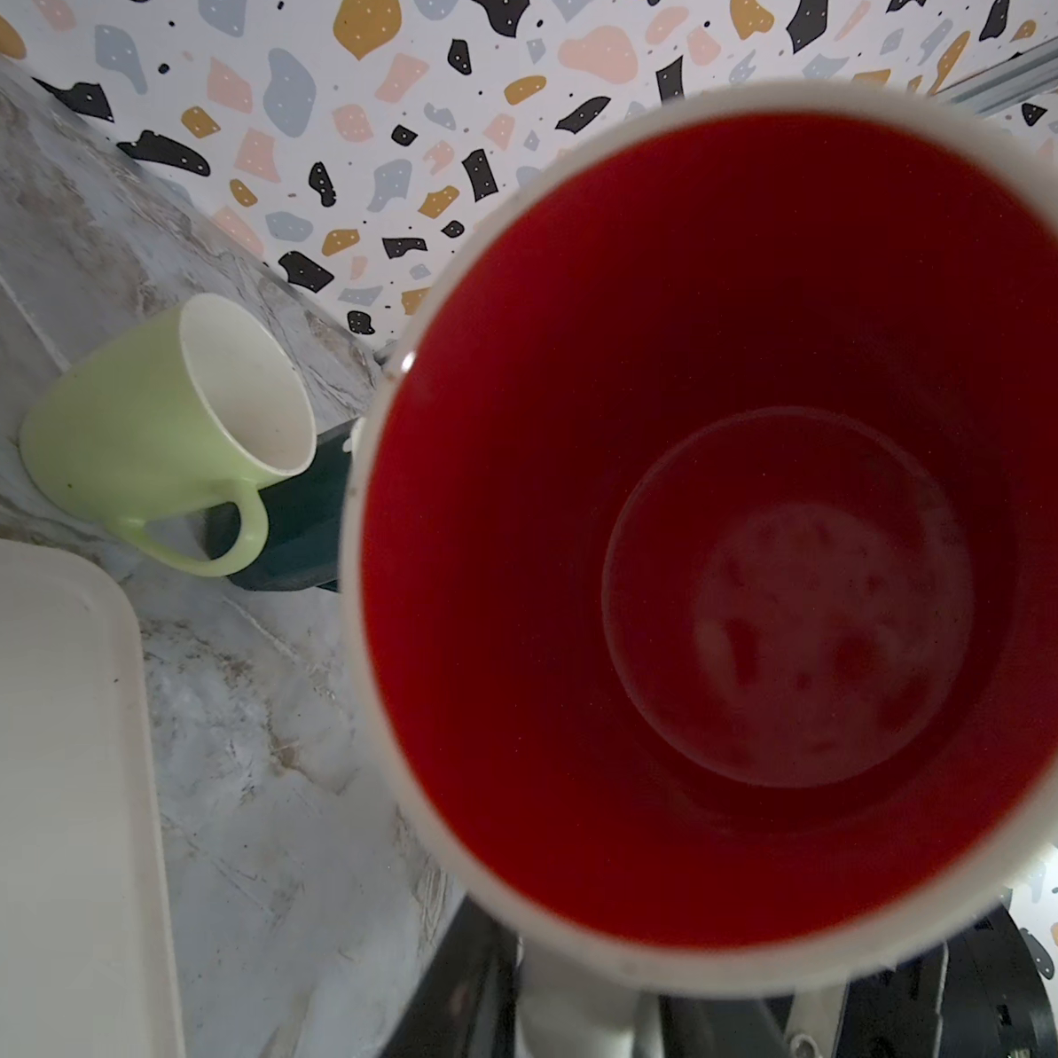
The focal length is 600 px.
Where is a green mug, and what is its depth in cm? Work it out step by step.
Pixel: (175, 424)
Opposite edges: (114, 535), (241, 307)
Size in the image = √((241 - 114)² + (535 - 307)²) = 261 px
Physical size ≈ 11.8 cm
Distance = focal length × physical size / size in the image = 600 × 11.8 / 261 = 27.1 cm
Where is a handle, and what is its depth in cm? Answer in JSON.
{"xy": [252, 513], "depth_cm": 26.9}
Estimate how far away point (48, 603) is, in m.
0.257
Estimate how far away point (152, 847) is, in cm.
26.3
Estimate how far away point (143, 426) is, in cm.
24.9
